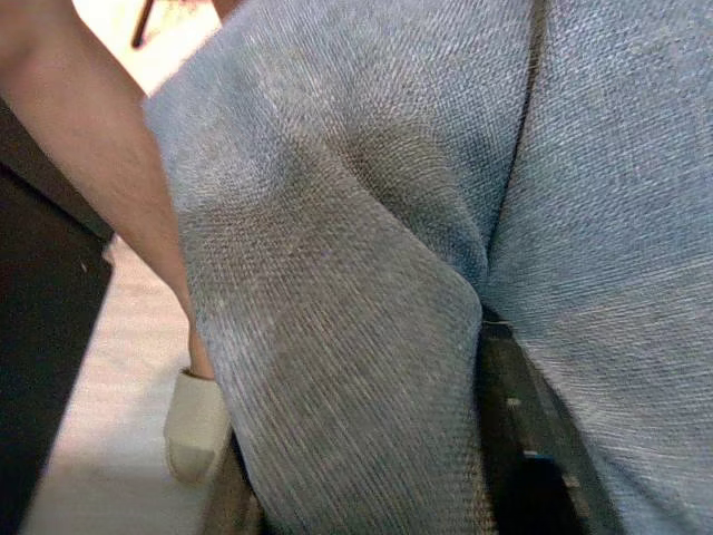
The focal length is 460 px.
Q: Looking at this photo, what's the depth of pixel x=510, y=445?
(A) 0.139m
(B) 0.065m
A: B
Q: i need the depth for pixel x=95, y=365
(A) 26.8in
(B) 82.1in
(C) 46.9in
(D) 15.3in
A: A
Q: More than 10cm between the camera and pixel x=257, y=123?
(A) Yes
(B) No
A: B
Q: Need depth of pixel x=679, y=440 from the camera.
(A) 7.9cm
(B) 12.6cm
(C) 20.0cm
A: A
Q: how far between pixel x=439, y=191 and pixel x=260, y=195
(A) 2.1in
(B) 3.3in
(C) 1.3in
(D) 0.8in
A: C
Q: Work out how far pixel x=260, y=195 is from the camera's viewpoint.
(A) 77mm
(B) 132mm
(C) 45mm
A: A
